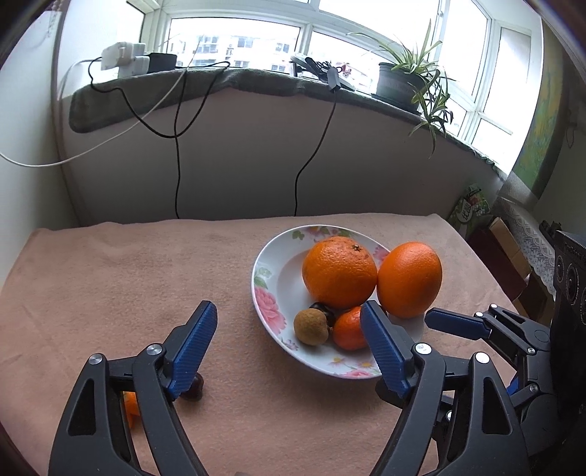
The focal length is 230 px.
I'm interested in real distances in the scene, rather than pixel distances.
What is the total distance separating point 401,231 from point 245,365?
12.91 inches

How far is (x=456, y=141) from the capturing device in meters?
0.488

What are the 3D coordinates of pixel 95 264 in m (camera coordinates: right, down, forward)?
(-0.228, 0.024, 0.191)

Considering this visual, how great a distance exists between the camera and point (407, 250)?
18.8 cm

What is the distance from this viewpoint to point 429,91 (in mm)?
325

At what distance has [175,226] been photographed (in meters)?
0.266

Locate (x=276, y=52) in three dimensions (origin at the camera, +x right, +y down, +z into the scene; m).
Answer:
(-0.063, -0.966, 0.829)

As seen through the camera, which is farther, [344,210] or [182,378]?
[344,210]

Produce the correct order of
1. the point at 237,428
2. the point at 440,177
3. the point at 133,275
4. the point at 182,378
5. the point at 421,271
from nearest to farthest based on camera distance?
the point at 182,378 → the point at 237,428 → the point at 421,271 → the point at 133,275 → the point at 440,177

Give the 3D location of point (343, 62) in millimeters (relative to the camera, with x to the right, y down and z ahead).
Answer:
(291, -971, 888)

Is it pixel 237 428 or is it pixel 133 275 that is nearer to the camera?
pixel 237 428

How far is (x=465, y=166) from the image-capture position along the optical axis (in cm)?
56.7

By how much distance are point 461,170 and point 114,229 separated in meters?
0.923

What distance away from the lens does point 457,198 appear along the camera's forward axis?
0.676m

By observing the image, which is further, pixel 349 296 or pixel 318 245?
pixel 318 245

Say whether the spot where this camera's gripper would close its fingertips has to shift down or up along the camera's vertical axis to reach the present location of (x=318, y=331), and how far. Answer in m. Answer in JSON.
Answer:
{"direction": "down", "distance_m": 0.031}

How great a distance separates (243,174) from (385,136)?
32.2 cm

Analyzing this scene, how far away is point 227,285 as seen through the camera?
22.0 cm

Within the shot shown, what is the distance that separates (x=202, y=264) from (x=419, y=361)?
221mm

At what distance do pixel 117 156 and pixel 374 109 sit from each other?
504 millimetres

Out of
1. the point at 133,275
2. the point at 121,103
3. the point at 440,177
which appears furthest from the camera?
the point at 440,177

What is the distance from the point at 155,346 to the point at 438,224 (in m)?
0.521

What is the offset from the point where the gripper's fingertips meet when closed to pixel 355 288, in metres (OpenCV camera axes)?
(0.057, 0.004, 0.054)

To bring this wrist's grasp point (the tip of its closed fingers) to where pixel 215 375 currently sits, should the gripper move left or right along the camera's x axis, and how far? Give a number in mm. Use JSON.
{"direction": "left", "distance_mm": 59}

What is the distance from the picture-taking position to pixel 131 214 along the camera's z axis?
37.4 cm

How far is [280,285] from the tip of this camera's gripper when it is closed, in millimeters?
85

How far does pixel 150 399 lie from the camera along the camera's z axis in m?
0.045
